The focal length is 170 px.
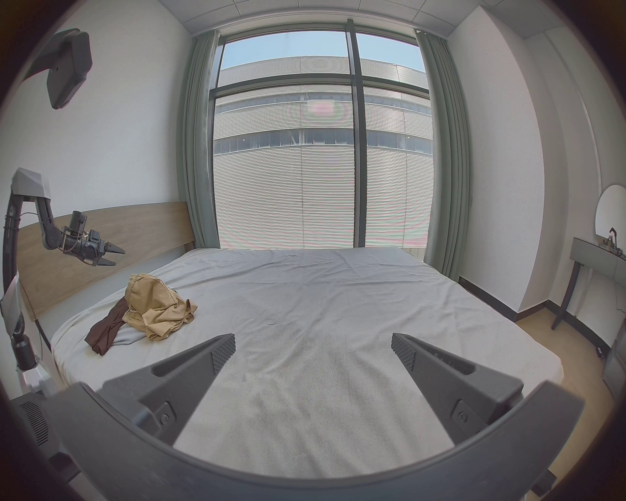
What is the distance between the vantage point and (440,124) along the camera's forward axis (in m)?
1.084

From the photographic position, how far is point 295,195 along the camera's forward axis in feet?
4.979

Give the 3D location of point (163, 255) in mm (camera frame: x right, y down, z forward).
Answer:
(-1197, 41, 1087)

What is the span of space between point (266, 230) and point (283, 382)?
140.4 cm

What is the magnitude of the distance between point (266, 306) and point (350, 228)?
1.193 m

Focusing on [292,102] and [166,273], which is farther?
[292,102]

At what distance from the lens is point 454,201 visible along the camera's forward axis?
123.1 cm

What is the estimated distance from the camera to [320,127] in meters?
1.365

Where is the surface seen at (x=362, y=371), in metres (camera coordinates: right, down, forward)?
(0.120, 0.286, 0.341)

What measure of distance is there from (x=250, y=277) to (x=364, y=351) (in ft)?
2.289

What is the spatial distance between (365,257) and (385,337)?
0.796 metres

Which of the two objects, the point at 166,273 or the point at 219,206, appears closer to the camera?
the point at 166,273

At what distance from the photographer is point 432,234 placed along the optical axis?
4.478 feet

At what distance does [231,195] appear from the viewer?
1.503m

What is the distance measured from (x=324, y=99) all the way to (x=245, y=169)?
40.50 inches

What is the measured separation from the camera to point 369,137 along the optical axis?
4.267 ft

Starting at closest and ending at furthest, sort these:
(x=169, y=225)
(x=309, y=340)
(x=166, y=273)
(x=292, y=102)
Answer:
(x=309, y=340), (x=166, y=273), (x=169, y=225), (x=292, y=102)

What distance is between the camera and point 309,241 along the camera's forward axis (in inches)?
63.81

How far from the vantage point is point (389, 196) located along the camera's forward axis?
1.423 metres

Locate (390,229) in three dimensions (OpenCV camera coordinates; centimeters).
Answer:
(73.2, -20.0, 148.8)

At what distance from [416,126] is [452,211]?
35.24 inches

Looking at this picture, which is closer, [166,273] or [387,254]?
[166,273]

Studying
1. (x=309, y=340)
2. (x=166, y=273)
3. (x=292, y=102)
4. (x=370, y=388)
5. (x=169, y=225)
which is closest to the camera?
(x=370, y=388)
